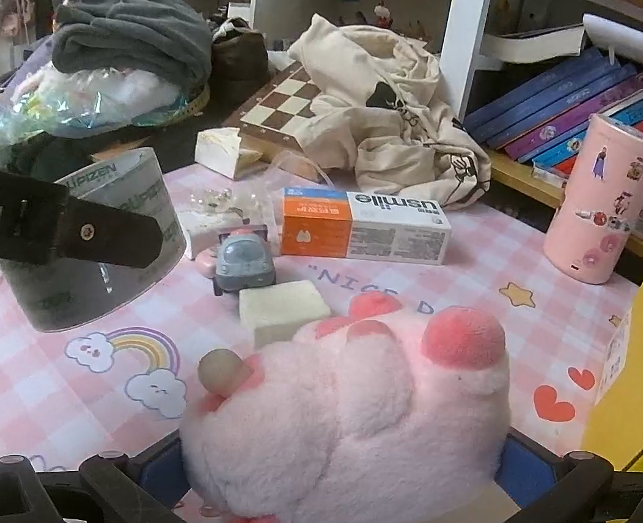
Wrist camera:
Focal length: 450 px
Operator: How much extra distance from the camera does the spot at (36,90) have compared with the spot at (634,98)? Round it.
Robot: 0.10 m farther.
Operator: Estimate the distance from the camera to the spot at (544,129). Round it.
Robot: 0.54 m or so.
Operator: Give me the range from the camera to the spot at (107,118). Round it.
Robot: Its depth is about 0.46 m.
